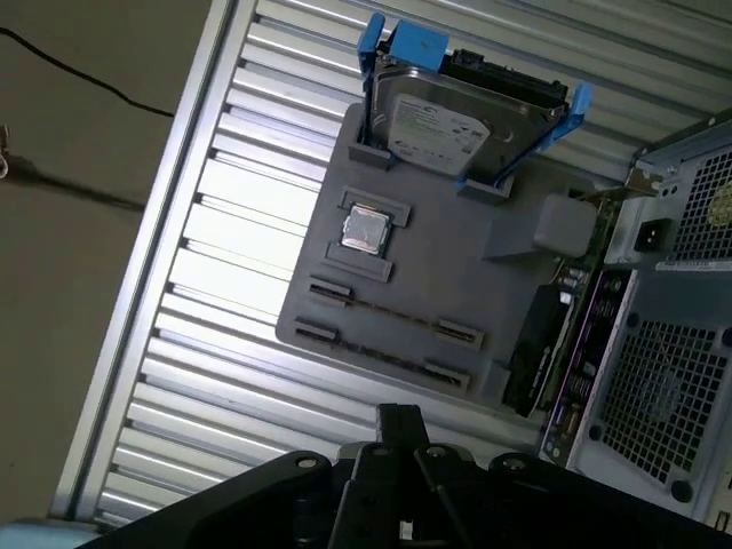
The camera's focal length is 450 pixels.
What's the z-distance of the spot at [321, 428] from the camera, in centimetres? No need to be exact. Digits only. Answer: 38
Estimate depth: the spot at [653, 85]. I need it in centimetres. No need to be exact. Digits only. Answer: 38
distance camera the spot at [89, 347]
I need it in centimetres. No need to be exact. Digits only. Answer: 107
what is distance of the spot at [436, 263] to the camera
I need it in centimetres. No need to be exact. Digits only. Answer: 37
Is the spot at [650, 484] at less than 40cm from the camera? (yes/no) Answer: Yes
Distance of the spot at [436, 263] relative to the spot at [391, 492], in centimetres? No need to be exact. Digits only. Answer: 29
